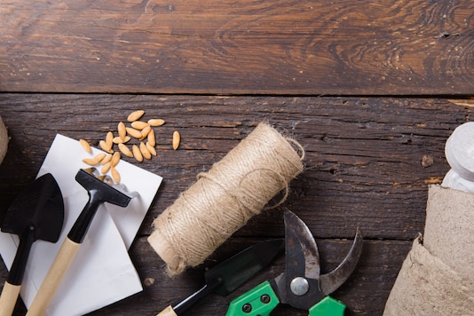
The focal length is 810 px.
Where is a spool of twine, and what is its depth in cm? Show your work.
Pixel: (226, 198)
Edge pixels: (161, 256), (292, 139)
Apparent size = √((292 - 161)² + (256 - 139)²) = 176 px
Real size ≈ 11.0 cm
Distance from the camera = focal length × real size / apparent size = 810 × 11.0 / 176 = 50.6 cm
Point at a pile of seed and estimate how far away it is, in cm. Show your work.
Pixel: (125, 144)
Edge pixels: (85, 163), (177, 131)
Apparent size = √((177 - 85)² + (163 - 131)²) = 97 px
Real size ≈ 6.5 cm
Distance from the camera = focal length × real size / apparent size = 810 × 6.5 / 97 = 54.3 cm
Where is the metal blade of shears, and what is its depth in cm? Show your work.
Pixel: (343, 268)
Edge pixels: (324, 293), (362, 236)
Apparent size = √((362 - 324)² + (293 - 236)²) = 69 px
Real size ≈ 4.5 cm
Distance from the camera = focal length × real size / apparent size = 810 × 4.5 / 69 = 52.8 cm
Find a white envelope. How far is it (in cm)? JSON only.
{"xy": [98, 247], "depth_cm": 54.3}
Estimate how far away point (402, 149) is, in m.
0.54
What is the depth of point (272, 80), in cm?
54.0
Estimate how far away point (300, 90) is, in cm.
54.1
